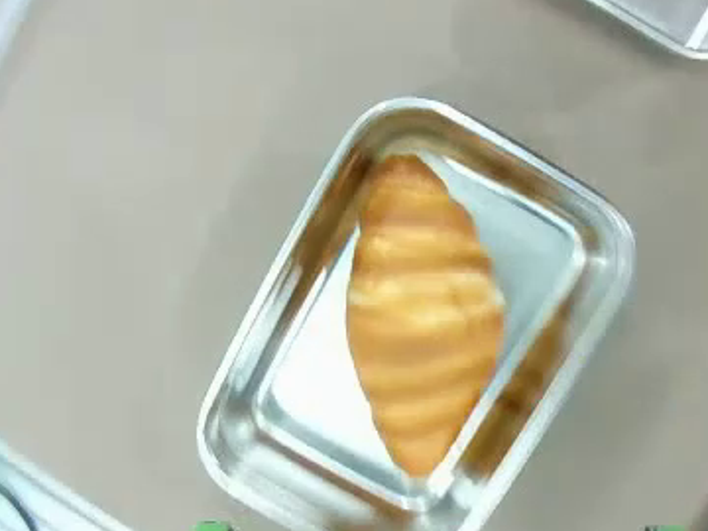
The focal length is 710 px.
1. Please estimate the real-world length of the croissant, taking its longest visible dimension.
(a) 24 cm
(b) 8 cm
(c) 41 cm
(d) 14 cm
(d)
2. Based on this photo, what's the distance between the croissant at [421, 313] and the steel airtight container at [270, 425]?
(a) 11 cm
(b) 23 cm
(a)
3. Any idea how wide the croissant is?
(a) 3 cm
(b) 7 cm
(b)
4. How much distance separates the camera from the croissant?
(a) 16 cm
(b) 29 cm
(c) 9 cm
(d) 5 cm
(b)
